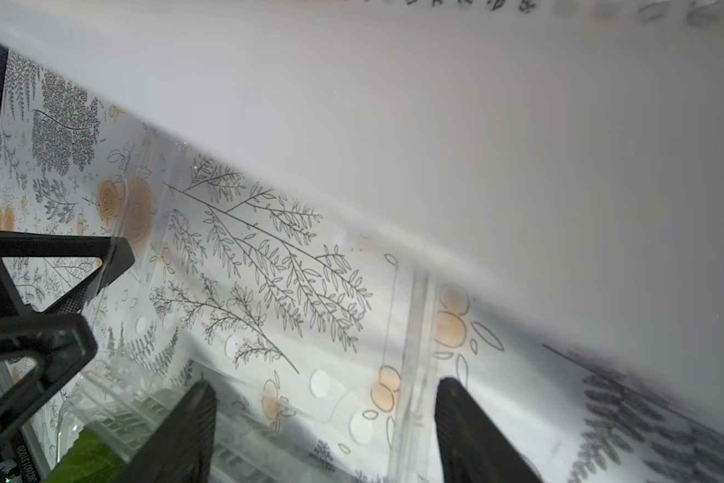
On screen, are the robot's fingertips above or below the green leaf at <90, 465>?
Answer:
The robot's fingertips appear above the green leaf at <90, 465> in the frame.
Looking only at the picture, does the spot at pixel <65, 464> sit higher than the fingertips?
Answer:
No.
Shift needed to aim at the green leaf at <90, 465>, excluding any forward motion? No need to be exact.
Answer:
9 cm to the left and 7 cm down in the gripper's own frame.
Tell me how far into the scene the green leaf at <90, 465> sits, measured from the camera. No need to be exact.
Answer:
The camera is 14 cm from the green leaf at <90, 465>.
